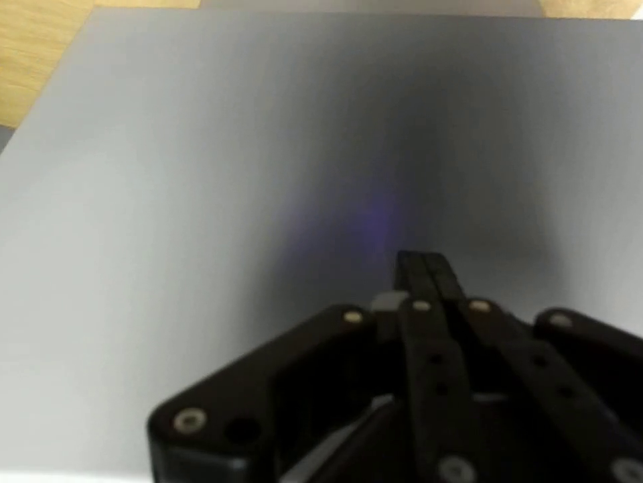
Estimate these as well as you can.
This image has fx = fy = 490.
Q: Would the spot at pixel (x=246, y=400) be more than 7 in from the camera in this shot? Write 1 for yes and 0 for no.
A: 0
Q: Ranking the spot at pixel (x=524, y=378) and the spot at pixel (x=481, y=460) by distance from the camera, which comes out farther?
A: The spot at pixel (x=524, y=378)
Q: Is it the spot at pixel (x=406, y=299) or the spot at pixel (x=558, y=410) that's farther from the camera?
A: The spot at pixel (x=406, y=299)
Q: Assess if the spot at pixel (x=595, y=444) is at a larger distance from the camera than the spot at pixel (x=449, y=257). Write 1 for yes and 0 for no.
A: 0
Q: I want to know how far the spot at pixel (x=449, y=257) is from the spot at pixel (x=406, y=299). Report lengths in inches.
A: Around 2.2 in
